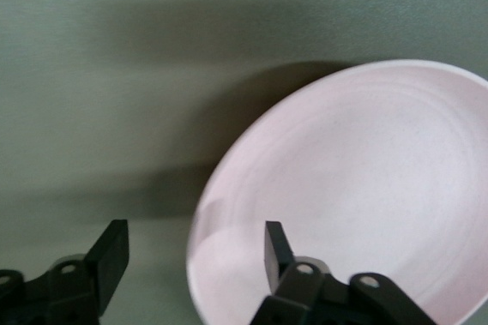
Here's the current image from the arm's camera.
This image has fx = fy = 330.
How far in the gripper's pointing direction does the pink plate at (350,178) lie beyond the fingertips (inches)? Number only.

1.3

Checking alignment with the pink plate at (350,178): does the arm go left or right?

right

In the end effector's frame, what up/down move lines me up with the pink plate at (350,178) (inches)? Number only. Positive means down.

-1.1

